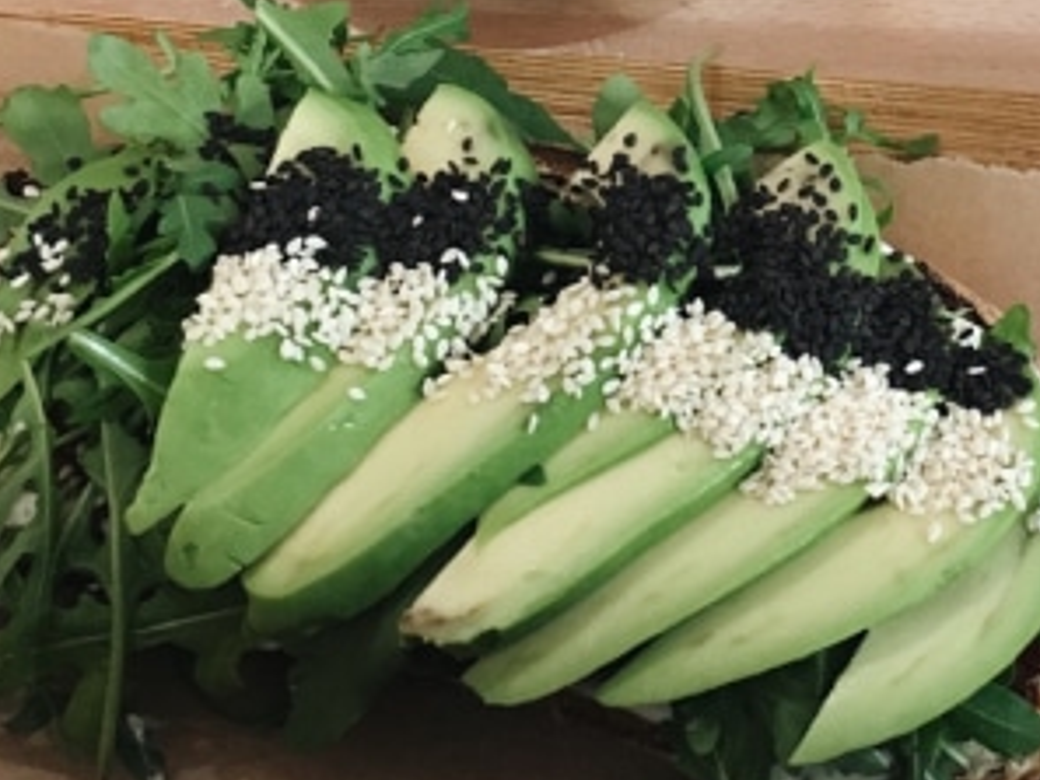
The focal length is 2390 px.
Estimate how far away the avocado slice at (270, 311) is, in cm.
37.9
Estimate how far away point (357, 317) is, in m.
0.379
